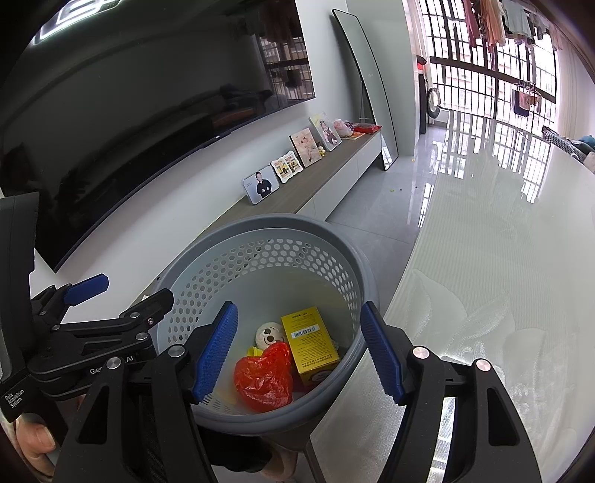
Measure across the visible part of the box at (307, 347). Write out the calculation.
Physical span ≈ 6.3 cm
Opposite edges: (291, 353), (331, 339)
Span in pixels = √((331 − 291)² + (353 − 339)²) = 42 px
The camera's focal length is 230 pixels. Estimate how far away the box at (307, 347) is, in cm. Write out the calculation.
Distance from the camera = focal length × physical span / span in pixels = 230 × 6.3 / 42 = 34.5 cm
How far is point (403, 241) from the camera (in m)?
1.201
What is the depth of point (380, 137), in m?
1.535
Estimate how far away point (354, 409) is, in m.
0.113
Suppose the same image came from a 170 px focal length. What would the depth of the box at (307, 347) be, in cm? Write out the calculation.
Distance from the camera = focal length × physical span / span in pixels = 170 × 6.3 / 42 = 25.5 cm
